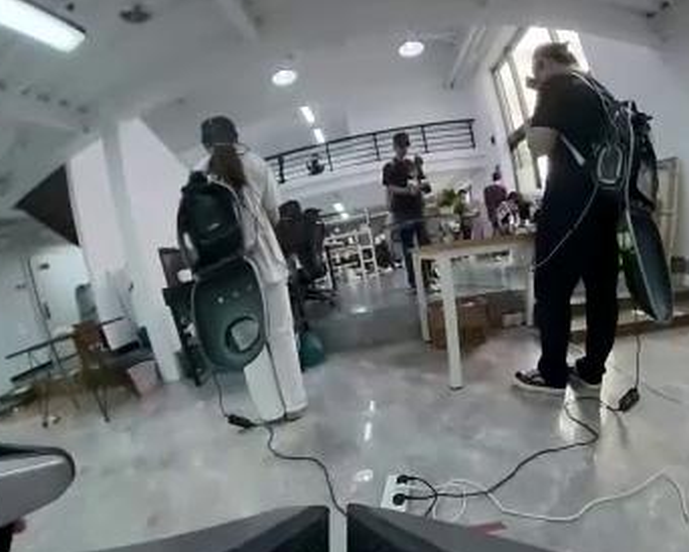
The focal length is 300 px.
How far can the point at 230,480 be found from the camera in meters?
1.020

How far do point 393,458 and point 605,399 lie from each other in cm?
106.1

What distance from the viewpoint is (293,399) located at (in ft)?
4.919

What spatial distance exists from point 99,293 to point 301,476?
11.093 ft

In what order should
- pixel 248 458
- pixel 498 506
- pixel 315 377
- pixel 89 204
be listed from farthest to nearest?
pixel 89 204
pixel 315 377
pixel 248 458
pixel 498 506

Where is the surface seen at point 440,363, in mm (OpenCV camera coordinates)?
(651, 567, 1940)

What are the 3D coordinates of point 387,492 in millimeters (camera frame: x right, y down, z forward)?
(151, 691, 819)

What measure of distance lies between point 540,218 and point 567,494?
3.755ft

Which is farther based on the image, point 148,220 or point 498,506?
point 148,220

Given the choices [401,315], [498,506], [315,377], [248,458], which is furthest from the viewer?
[401,315]

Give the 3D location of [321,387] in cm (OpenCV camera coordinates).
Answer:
(-14.9, 71.8, 186.9)

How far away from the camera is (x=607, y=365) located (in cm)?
142.6

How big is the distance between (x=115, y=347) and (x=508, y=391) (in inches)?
153.44

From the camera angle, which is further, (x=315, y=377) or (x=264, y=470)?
(x=315, y=377)

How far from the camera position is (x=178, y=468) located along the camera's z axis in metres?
1.148

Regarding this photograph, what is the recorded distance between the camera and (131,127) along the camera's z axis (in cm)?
285.6

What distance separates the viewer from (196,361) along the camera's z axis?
259.4 cm

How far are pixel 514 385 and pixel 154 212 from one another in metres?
3.617

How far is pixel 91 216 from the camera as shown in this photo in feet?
9.904

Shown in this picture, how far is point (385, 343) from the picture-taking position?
2.604 meters

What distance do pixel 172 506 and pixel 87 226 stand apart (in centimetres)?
346.6

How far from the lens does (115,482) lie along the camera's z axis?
3.440ft
